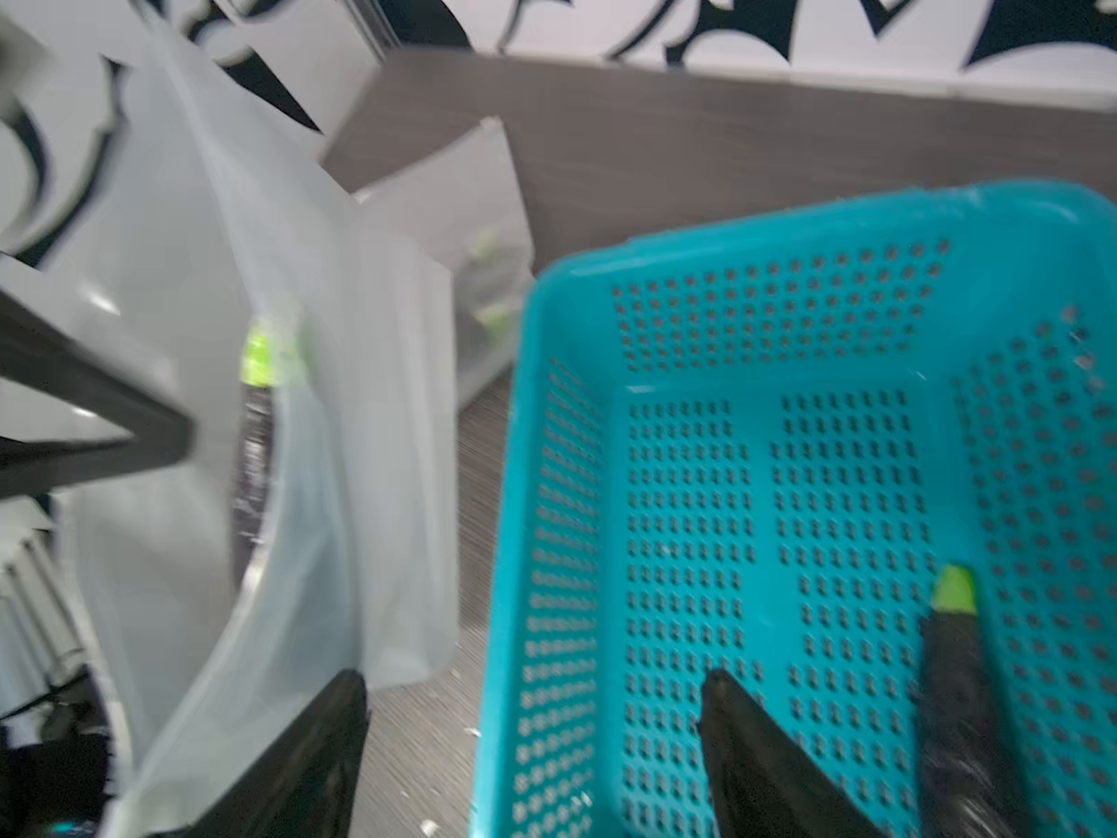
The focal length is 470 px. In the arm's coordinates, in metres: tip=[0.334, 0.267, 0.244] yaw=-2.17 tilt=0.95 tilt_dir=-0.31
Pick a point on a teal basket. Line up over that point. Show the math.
Teal basket: at (853, 394)
Where the gripper would land: (679, 668)
Error right in the image ≈ 0.125 m
Error up in the image ≈ 0.149 m
Image right, in the arm's axes = (cos(yaw), sin(yaw)) = (cos(-2.17), sin(-2.17)) = (-0.564, -0.826)
Image up, in the arm's axes = (-sin(yaw), cos(yaw)) = (0.826, -0.564)
Move = error right × image right + error up × image up = 0.125 × (-0.564, -0.826) + 0.149 × (0.826, -0.564) = (0.053, -0.187) m
Goal = tip + move = (0.334, 0.267) + (0.053, -0.187) = (0.387, 0.080) m
Length of the move = √(0.053² + (-0.187)²) = 0.194 m
Already lined up (within 0.02 m)? 0.194 ≥ 0.02, so no
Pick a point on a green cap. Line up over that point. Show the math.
Green cap: at (955, 589)
Where the gripper would land: (679, 668)
Error right in the image ≈ 0.146 m
Error up in the image ≈ 0.038 m
Image right, in the arm's axes = (cos(yaw), sin(yaw)) = (cos(-2.17), sin(-2.17)) = (-0.564, -0.826)
Image up, in the arm's axes = (-sin(yaw), cos(yaw)) = (0.826, -0.564)
Move = error right × image right + error up × image up = 0.146 × (-0.564, -0.826) + 0.038 × (0.826, -0.564) = (-0.051, -0.142) m
Goal = tip + move = (0.334, 0.267) + (-0.051, -0.142) = (0.283, 0.125) m
Length of the move = √((-0.051)² + (-0.142)²) = 0.151 m
Already lined up (within 0.02 m)? 0.151 ≥ 0.02, so no
